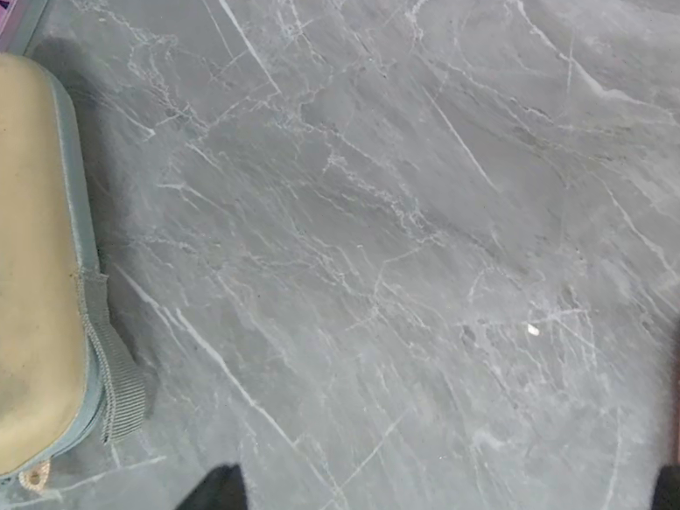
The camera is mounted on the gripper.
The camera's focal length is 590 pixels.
Measured in 3D, the distance from pixel (109,353) to pixel (39,229) is 59 millimetres.
The 3D distance between pixel (213,271) and pixel (647,499) comes to 223 millimetres.
Of the pair pixel (221,488) and pixel (647,499), the one farther out is pixel (647,499).
The depth of pixel (433,6) is 316 millimetres.
Looking through the camera, pixel (109,353) is about 286 millimetres away.
